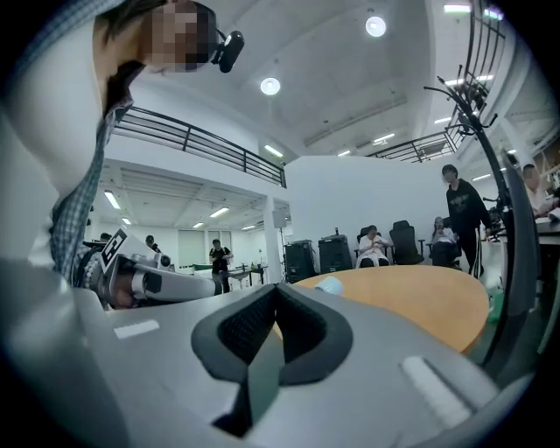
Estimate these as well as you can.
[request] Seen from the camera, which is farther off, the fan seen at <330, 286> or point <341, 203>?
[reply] point <341, 203>
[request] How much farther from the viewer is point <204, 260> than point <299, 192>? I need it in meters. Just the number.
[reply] 2.51
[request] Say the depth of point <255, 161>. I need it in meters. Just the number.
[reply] 3.11
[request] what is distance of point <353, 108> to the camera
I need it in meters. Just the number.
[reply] 3.53
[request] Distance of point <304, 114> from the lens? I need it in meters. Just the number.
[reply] 3.85
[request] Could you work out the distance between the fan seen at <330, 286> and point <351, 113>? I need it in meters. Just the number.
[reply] 5.95
